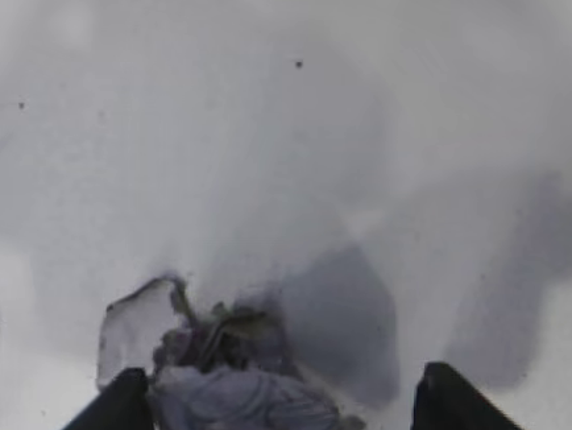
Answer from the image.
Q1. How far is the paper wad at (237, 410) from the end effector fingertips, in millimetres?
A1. The Euclidean distance from the gripper fingertips to the paper wad at (237, 410) is 17 mm.

